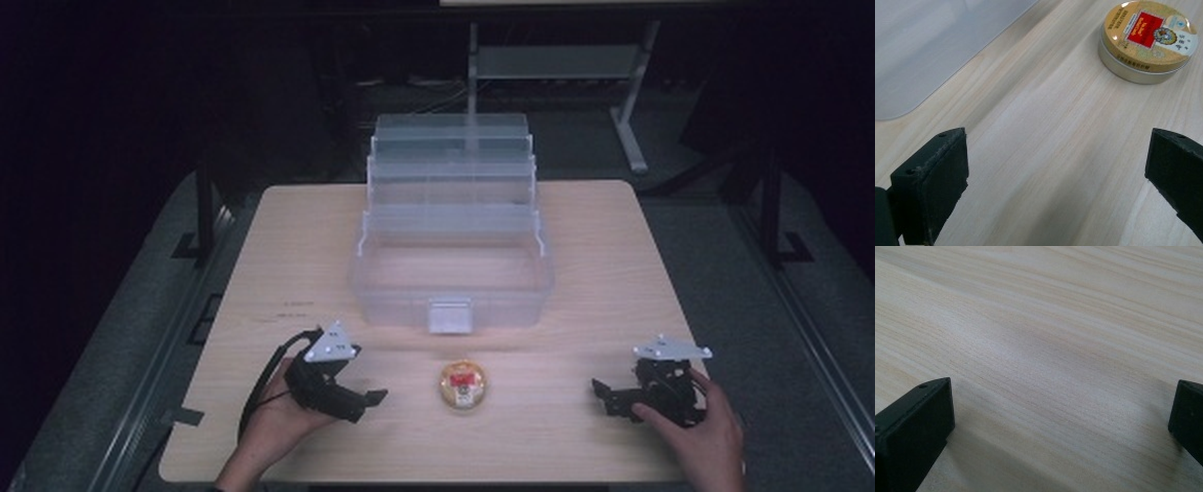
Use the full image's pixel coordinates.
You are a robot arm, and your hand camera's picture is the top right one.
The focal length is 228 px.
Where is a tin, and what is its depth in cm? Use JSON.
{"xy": [1148, 41], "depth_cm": 16.6}
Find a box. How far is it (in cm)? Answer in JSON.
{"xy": [894, 47], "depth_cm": 19.1}
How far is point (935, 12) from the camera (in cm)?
21.2
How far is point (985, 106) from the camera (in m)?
0.167
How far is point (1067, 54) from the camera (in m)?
0.191
